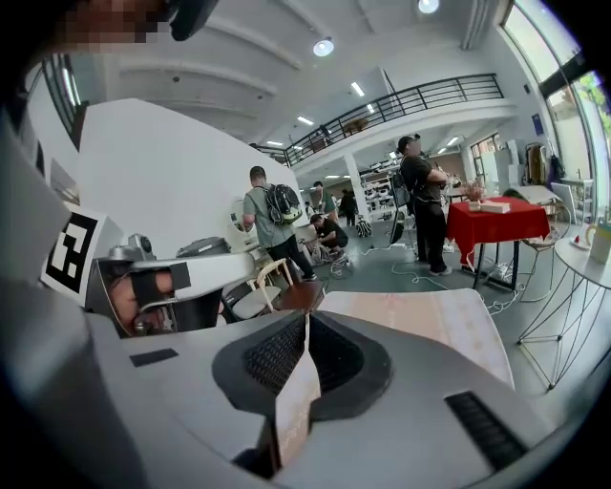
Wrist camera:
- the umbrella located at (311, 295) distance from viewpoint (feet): No umbrella visible
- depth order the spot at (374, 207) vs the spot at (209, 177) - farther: spot at (374, 207)
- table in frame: True
